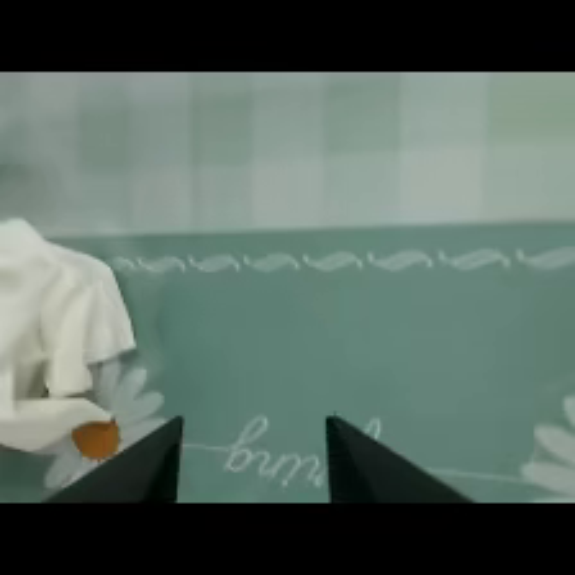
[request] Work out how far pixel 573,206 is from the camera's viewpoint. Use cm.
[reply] The depth is 27.8 cm.
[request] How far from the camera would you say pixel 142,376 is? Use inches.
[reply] Its depth is about 15.1 in.
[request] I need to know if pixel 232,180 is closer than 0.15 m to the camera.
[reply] No
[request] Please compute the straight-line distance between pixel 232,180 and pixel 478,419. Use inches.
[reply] Best guess: 7.4 in.
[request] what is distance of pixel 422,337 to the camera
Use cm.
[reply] It's roughly 31.1 cm from the lens.
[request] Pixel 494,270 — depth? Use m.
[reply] Somewhere near 0.294 m.
